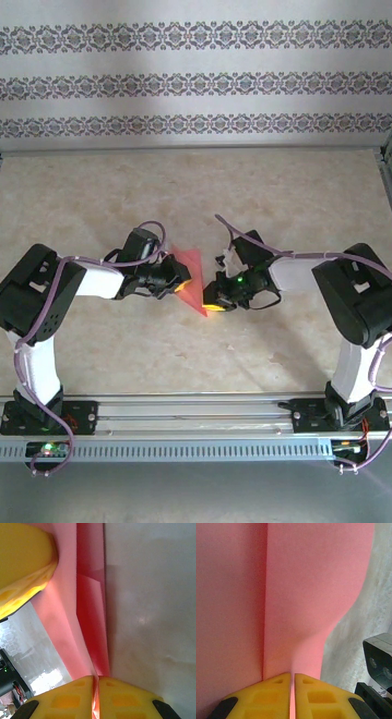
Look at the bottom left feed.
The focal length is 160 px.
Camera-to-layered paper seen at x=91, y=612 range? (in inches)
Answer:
3.0in
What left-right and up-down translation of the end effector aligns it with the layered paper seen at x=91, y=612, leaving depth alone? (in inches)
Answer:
left by 0.1in, then up by 1.7in
